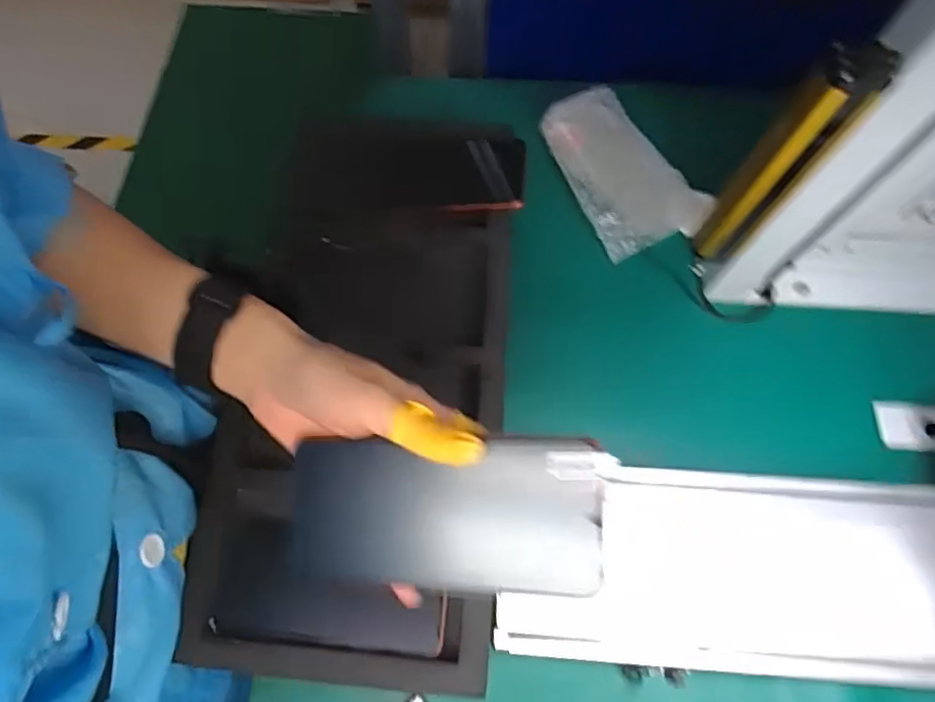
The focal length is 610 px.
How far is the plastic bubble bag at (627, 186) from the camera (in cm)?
64.8
